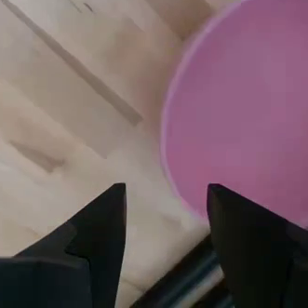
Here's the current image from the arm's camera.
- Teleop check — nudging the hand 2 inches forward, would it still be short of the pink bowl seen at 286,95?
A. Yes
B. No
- A.
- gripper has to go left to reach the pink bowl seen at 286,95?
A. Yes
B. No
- B.
